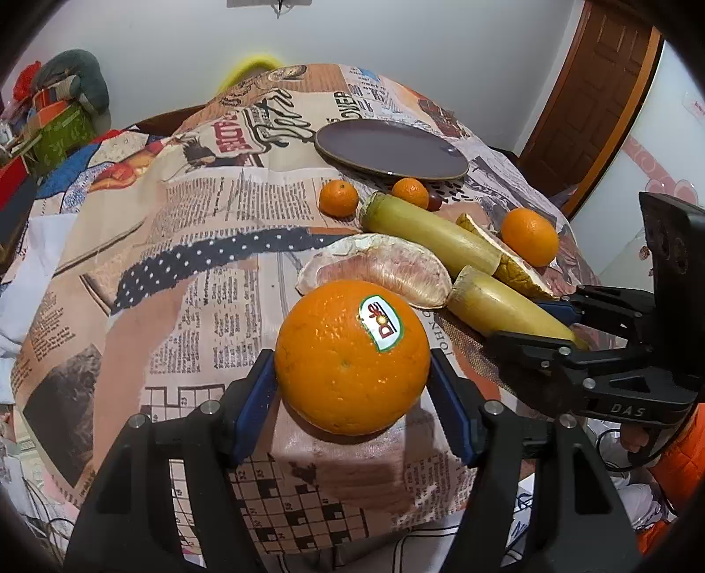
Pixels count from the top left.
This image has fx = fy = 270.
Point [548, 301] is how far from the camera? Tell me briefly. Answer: The camera is separated from point [548, 301] by 15.3 cm.
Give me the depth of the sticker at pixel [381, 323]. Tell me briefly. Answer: The estimated depth of the sticker at pixel [381, 323] from the camera is 9.5 cm.
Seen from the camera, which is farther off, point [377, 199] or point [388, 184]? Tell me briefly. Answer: Of the two, point [377, 199] and point [388, 184], the farther is point [388, 184].
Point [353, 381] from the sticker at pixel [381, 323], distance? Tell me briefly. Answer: Taking depth into account, point [353, 381] and the sticker at pixel [381, 323] are 2.2 cm apart.
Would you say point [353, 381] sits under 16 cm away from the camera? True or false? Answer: True
